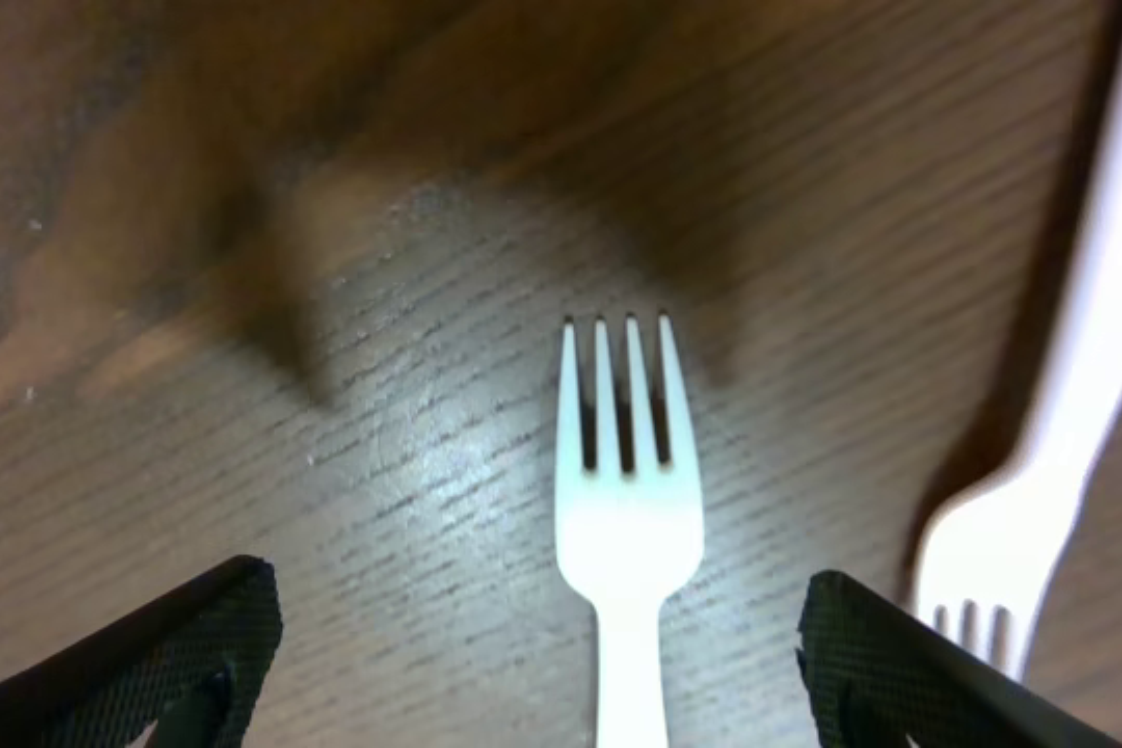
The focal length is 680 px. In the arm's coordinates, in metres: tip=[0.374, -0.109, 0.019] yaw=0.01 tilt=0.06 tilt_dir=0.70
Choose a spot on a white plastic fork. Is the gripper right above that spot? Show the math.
White plastic fork: at (626, 512)
Where the gripper would land: (525, 496)
Gap right in the picture ≈ 0.017 m
Gap up in the picture ≈ 0.003 m
Picture right, in the arm's axes = (cos(yaw), sin(yaw)) = (cos(0.01), sin(0.01)) = (1.000, 0.010)
Picture up, in the arm's axes = (-sin(yaw), cos(yaw)) = (-0.010, 1.000)
Move = gap right · picture right + gap up · picture up = 0.017 · (1.000, 0.010) + 0.003 · (-0.010, 1.000) = (0.017, 0.003) m
Target = tip + move = (0.374, -0.109) + (0.017, 0.003) = (0.391, -0.106) m
Distance to move = √(0.017² + 0.003²) = 0.017 m
Lined up (within 0.02 m)? 0.017 < 0.02, so yes
